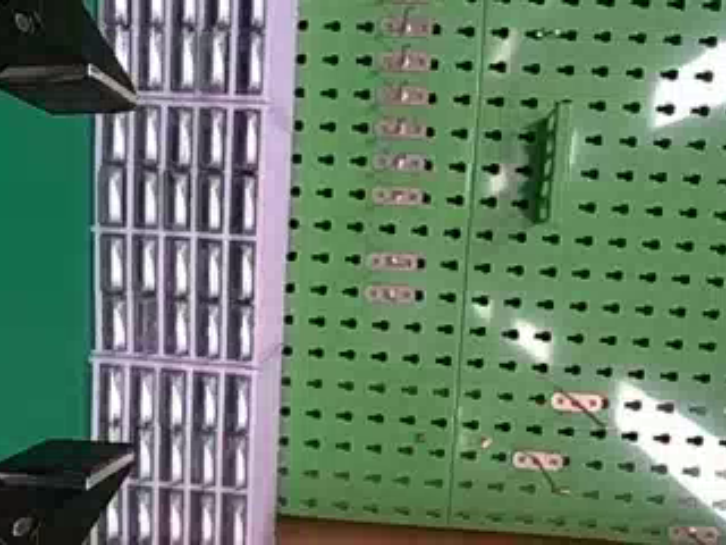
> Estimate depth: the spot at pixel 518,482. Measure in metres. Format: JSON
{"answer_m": 0.765}
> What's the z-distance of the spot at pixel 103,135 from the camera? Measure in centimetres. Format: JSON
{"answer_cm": 61.3}
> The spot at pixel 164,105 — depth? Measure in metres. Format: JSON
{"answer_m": 0.606}
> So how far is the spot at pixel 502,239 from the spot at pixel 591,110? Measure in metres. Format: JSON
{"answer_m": 0.229}
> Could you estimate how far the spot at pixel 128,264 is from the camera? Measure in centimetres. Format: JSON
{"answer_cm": 62.1}
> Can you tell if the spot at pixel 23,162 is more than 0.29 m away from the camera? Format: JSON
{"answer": true}
